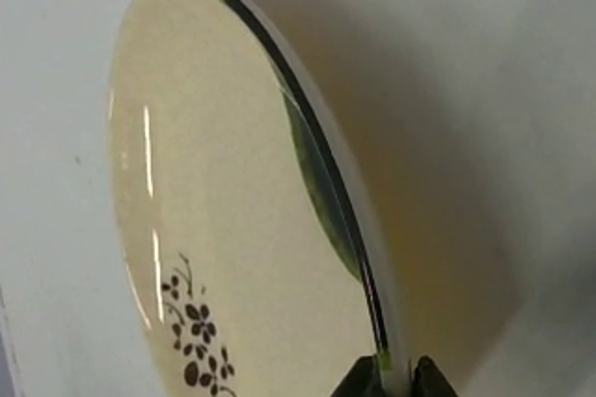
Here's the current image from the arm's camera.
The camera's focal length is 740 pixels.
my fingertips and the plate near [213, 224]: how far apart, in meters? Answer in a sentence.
The separation between the fingertips and the plate near [213, 224] measures 0.078m.
